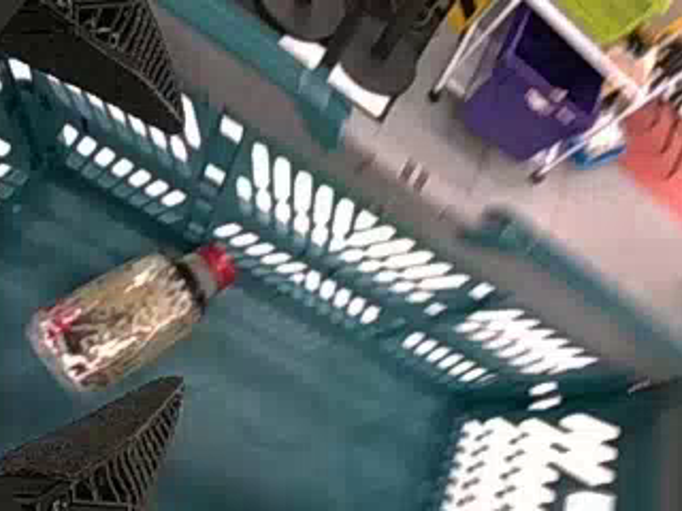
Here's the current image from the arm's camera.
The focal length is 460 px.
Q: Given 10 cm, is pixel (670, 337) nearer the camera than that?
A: No
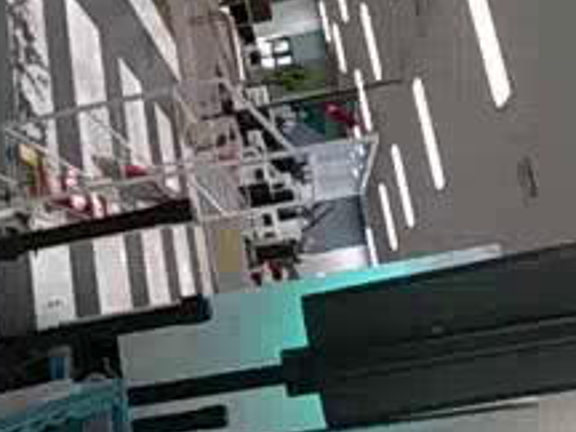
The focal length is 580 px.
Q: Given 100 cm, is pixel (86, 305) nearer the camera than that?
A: No
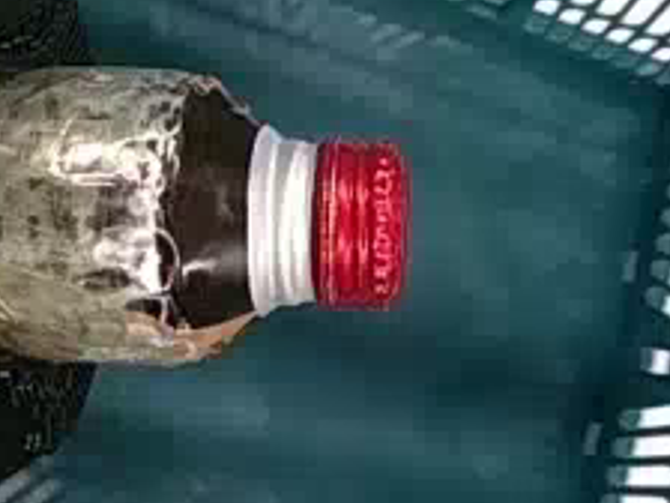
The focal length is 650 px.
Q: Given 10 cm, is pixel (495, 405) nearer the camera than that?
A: No
